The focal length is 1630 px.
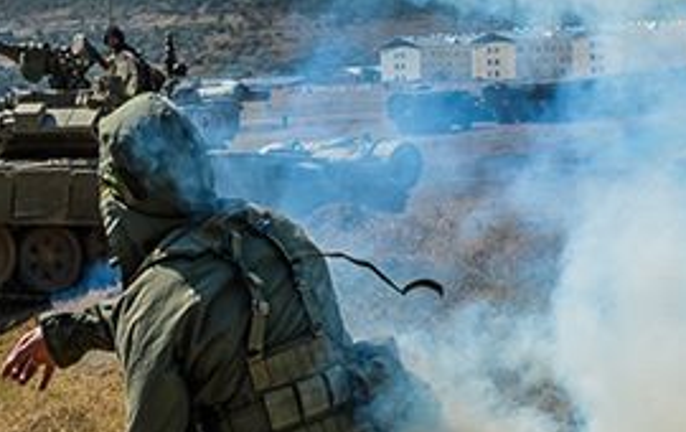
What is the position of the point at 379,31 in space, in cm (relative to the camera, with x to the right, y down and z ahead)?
(102, -514, 4598)

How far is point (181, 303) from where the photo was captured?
4045 mm

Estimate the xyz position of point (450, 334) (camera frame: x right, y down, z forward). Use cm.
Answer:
(53, 58, 805)

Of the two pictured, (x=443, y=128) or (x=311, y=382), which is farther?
(x=443, y=128)

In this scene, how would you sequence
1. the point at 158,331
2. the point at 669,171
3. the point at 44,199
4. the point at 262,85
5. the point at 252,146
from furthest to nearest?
1. the point at 262,85
2. the point at 252,146
3. the point at 44,199
4. the point at 669,171
5. the point at 158,331

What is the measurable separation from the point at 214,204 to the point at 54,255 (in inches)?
521

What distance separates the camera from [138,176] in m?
4.28

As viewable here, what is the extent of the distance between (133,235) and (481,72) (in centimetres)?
3572

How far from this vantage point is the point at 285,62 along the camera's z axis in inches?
1447

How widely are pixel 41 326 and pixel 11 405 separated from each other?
7.65 m

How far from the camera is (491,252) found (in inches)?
500

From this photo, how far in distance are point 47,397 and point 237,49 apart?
104ft

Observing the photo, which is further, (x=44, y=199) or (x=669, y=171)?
(x=44, y=199)

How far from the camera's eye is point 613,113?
2230 centimetres

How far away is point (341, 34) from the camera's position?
36.9 meters

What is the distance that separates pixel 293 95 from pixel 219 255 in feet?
89.6

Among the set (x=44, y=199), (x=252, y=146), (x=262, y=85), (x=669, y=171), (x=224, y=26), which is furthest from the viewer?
(x=224, y=26)

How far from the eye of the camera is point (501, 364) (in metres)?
7.08

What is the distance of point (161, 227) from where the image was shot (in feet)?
14.3

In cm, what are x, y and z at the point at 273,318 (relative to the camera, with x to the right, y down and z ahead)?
(-18, 26, 417)

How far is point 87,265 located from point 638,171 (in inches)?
237

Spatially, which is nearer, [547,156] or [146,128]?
[146,128]

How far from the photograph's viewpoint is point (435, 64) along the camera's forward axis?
39861 mm
